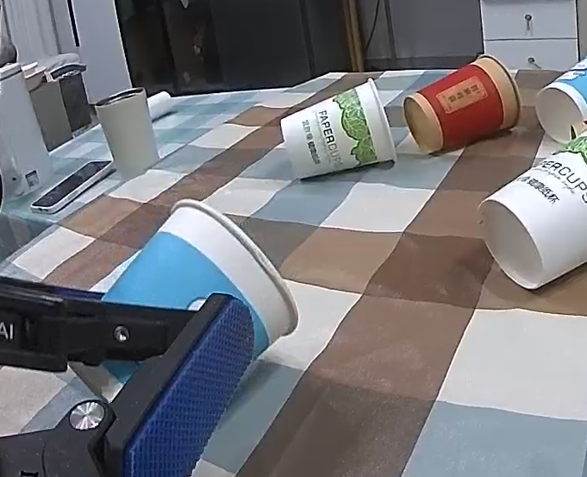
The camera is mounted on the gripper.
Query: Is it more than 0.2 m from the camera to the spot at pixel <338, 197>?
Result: Yes
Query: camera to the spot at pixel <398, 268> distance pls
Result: About 0.31 m
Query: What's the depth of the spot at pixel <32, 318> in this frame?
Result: About 0.13 m
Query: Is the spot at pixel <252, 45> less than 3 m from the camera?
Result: Yes
